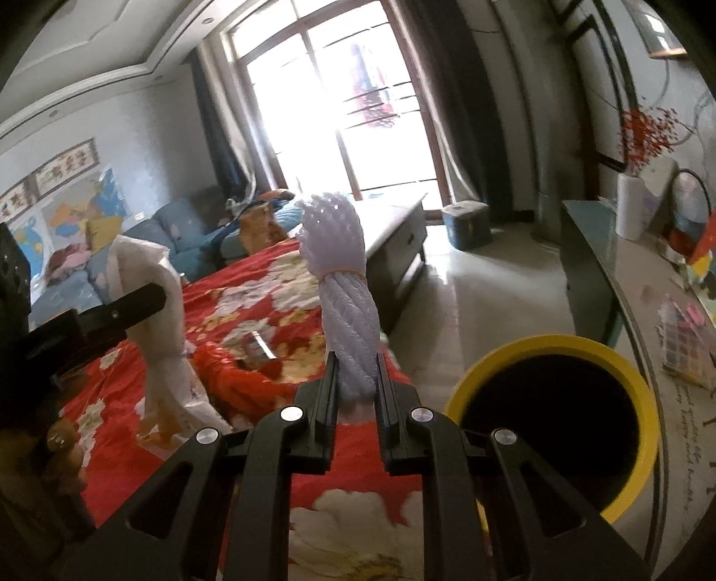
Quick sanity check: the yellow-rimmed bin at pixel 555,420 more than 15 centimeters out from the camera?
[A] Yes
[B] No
A

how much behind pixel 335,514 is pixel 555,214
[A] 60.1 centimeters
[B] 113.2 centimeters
B

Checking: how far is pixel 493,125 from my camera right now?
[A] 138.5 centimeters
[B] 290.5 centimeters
A

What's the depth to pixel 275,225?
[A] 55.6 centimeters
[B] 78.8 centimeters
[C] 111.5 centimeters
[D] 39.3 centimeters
C

